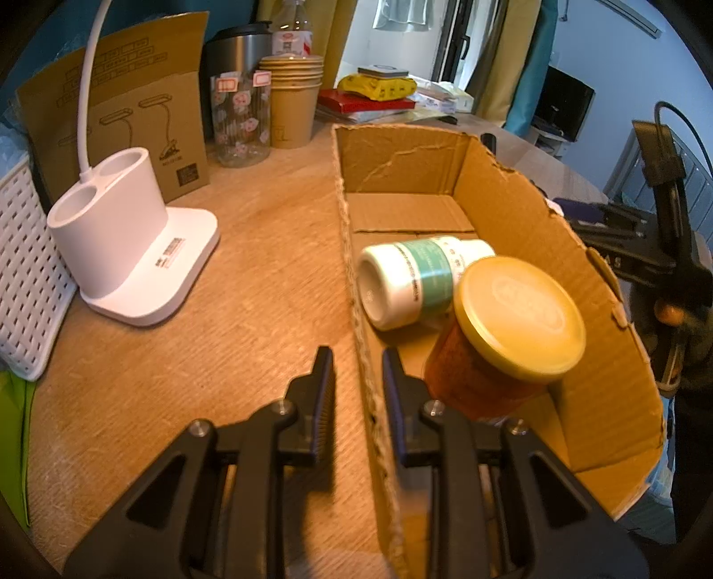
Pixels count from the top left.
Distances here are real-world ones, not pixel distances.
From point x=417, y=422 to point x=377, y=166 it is 7.8 inches.
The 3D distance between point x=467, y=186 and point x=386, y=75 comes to 11.4 inches.
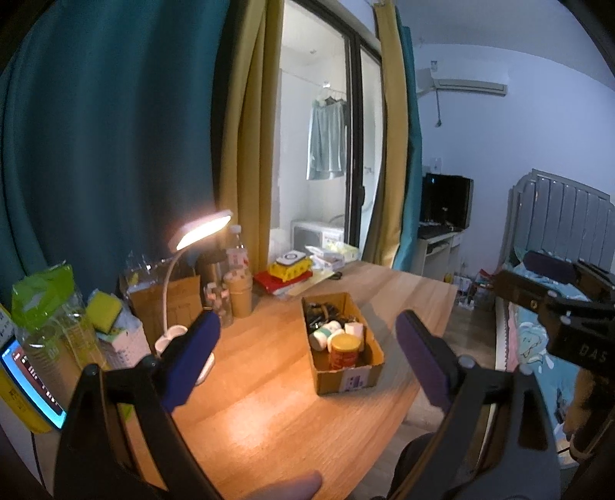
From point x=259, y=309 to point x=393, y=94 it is 55.3 inches.
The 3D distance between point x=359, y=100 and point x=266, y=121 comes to 36.5 inches.
